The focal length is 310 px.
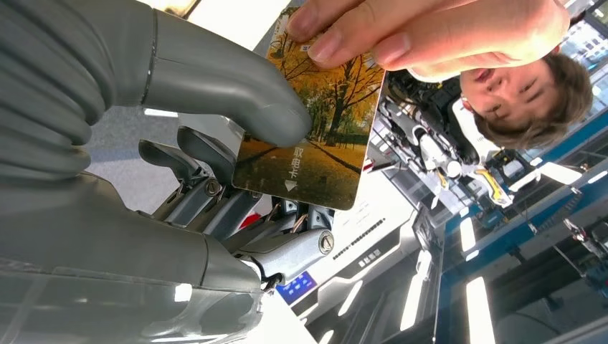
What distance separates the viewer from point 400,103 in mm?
1772

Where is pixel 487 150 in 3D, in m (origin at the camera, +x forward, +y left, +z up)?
(1.467, -0.885, 0.124)

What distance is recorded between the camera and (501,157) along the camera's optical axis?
1.524 metres

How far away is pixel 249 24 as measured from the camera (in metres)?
0.486

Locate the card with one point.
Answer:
(309,157)

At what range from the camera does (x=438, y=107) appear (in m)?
1.648

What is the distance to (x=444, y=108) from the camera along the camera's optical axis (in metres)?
1.627

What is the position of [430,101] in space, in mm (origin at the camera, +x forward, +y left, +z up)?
(1672, -693, 406)

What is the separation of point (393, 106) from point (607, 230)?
45.76 inches

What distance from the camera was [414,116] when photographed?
1.726 meters

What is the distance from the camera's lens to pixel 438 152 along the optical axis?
5.153 feet

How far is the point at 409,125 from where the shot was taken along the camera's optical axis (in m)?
1.743
